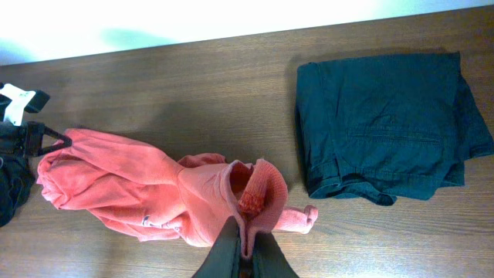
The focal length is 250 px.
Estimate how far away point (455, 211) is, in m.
0.417
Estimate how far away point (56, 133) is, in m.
0.508
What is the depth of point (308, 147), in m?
0.426
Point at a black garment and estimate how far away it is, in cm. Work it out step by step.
Location: (391, 128)
Edges: (299, 139), (482, 119)
Apparent size = √((482 - 299)² + (139 - 119)²) = 184 px
Actual size ≈ 31.2 cm
Distance from the camera = focal length × actual size / apparent size = 250 × 31.2 / 184 = 42.4 cm
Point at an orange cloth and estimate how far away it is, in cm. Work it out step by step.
Location: (158, 198)
Edges: (169, 239), (183, 157)
Apparent size = √((183 - 169)² + (239 - 157)²) = 83 px
Actual size ≈ 15.4 cm
Distance from the camera = focal length × actual size / apparent size = 250 × 15.4 / 83 = 46.4 cm
